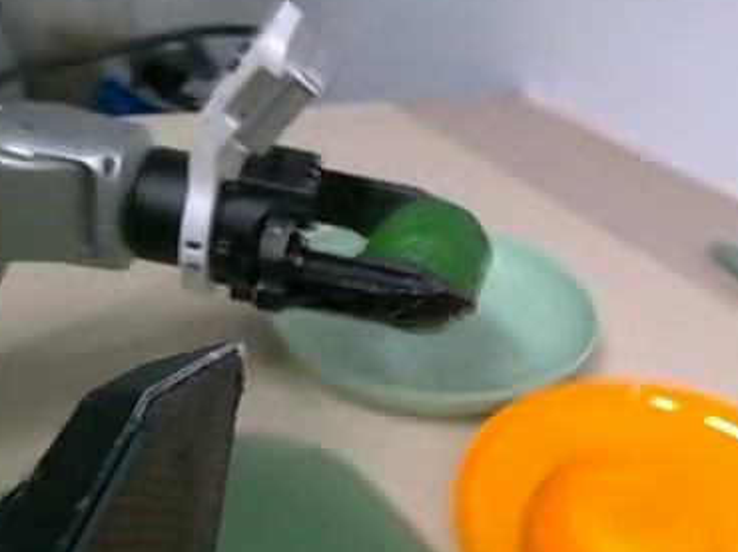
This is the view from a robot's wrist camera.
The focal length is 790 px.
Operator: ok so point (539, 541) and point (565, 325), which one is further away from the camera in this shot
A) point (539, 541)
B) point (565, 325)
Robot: B
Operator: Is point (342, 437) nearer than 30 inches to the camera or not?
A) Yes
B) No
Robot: A
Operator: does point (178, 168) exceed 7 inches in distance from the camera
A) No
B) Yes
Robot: B
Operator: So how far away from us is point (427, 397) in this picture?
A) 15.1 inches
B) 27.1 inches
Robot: A
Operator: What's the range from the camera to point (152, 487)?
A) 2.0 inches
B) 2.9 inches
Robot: B
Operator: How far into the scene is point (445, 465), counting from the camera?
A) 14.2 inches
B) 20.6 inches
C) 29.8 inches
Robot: A
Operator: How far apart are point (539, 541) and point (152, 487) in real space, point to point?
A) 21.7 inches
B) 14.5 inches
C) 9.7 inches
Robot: C
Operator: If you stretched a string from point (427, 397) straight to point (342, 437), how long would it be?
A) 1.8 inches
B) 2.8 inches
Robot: A
